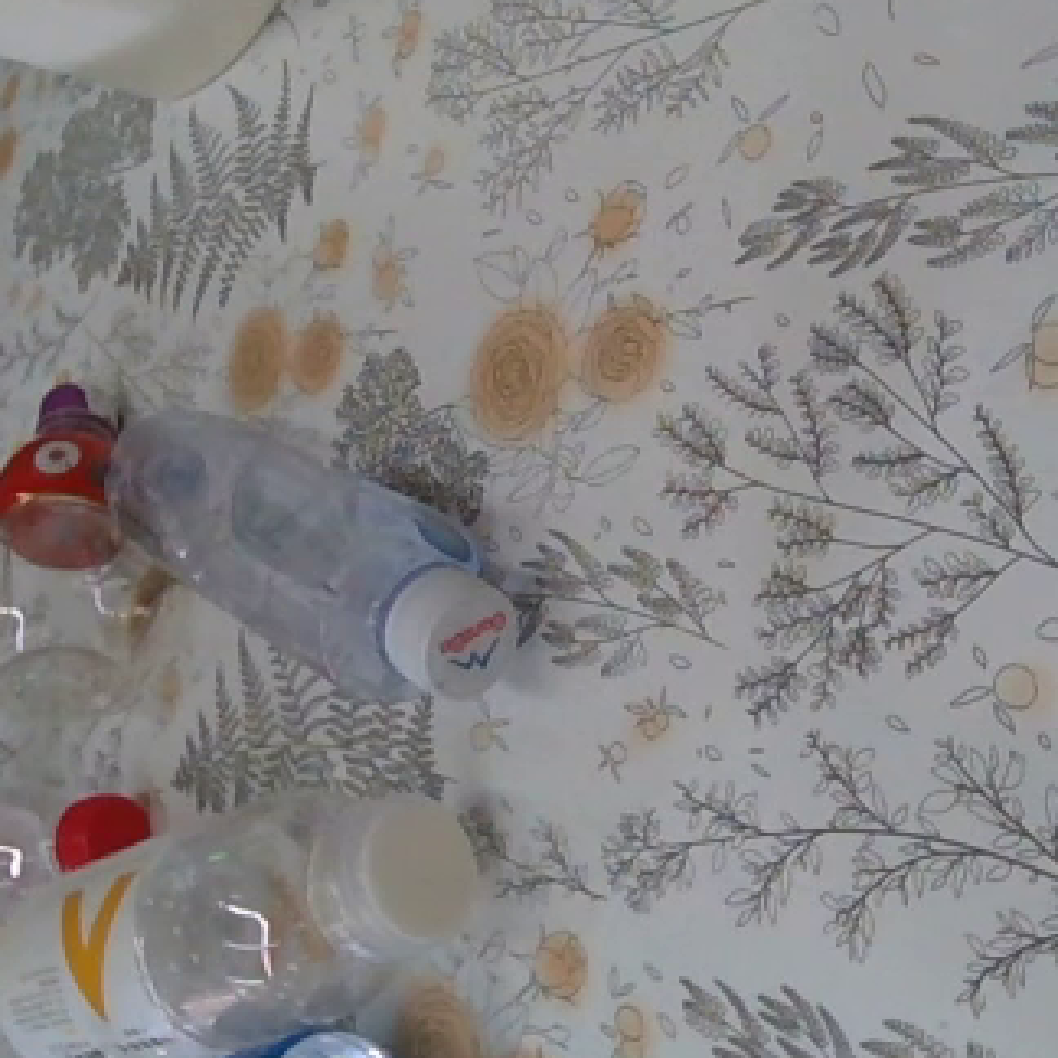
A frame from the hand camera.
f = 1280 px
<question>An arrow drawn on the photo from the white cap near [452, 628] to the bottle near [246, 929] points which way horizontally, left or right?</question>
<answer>left</answer>
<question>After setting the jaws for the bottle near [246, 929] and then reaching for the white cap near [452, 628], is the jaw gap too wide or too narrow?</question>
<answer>too wide</answer>
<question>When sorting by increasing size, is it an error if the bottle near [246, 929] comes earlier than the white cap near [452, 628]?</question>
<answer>yes</answer>
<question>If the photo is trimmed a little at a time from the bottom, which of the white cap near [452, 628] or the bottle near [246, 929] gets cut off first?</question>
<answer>the bottle</answer>
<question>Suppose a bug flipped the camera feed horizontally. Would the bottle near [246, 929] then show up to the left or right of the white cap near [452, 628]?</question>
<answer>right</answer>
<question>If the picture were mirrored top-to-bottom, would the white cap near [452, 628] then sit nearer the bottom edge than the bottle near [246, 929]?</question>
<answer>yes</answer>
